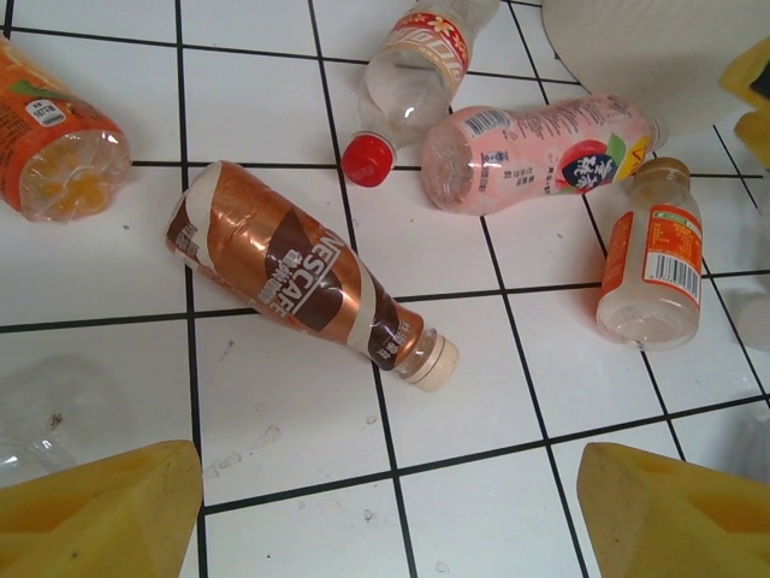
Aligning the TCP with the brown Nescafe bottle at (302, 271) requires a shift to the left.
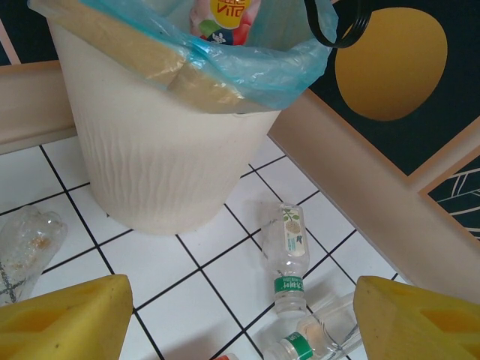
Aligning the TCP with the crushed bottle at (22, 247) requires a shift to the left.
